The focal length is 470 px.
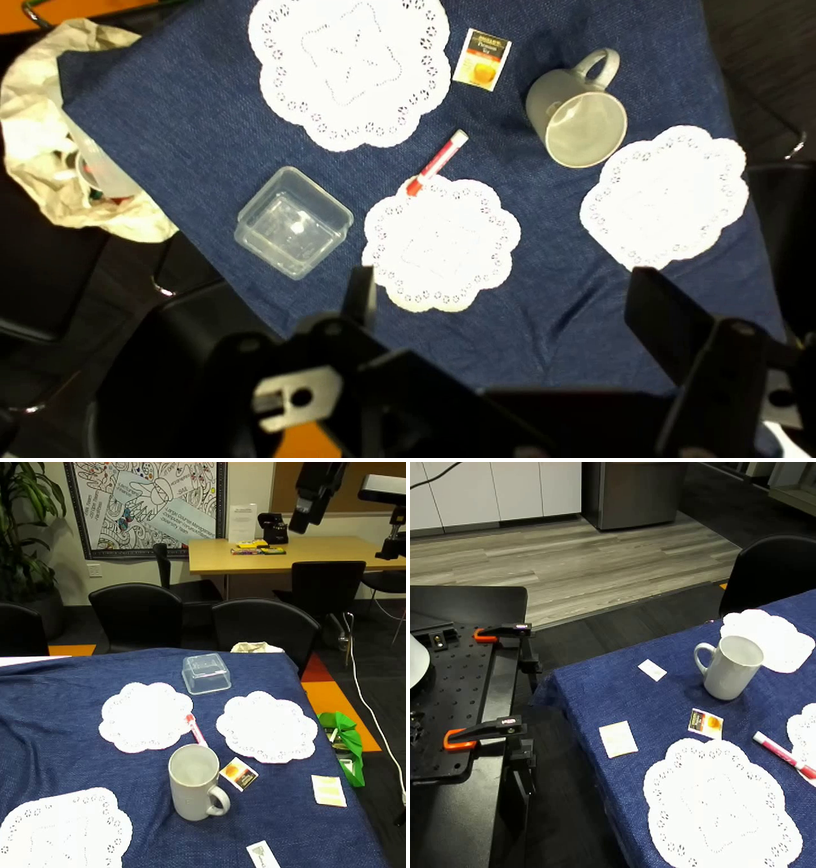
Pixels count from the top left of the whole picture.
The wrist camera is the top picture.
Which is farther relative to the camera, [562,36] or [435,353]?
[435,353]

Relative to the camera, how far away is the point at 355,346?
0.109 metres

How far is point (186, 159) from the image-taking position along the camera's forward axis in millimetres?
642

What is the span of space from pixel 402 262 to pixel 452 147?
213 millimetres

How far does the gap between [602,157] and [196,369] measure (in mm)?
994

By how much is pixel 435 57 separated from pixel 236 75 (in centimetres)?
24.8

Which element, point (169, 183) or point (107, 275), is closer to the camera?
point (169, 183)

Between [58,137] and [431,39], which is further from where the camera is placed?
[58,137]

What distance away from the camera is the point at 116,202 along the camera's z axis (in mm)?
858

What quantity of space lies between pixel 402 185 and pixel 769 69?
56.47 inches

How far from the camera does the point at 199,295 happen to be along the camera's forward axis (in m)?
1.049

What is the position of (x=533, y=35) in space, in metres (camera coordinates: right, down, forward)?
(0.151, -0.241, 0.578)

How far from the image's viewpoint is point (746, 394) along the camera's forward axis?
0.281 ft

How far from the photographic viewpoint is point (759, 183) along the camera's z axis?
991mm

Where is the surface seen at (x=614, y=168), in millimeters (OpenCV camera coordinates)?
(304, -93, 701)

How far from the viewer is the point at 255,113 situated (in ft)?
2.001

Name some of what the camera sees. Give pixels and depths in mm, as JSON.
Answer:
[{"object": "doily", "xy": [442, 248], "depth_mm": 739}, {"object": "white cup", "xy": [553, 100], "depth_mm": 535}, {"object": "blue cloth", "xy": [548, 204], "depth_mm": 719}, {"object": "marker", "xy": [435, 163], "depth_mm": 649}]

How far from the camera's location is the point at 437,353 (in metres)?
0.877
